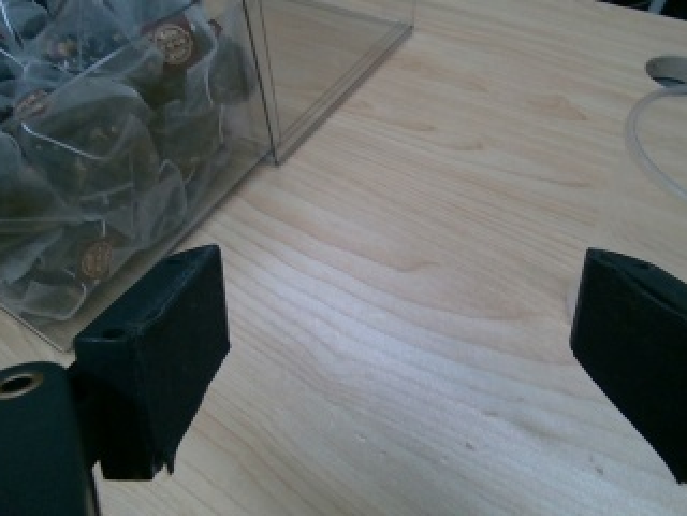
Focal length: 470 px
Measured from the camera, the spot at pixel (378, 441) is 7.0 inches away.
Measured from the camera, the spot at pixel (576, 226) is 9.5 inches away.
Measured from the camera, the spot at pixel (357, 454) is 6.9 inches away.
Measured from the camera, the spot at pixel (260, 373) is 7.8 inches away.
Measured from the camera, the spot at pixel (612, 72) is 12.9 inches away.
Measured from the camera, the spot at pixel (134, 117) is 7.4 inches away.
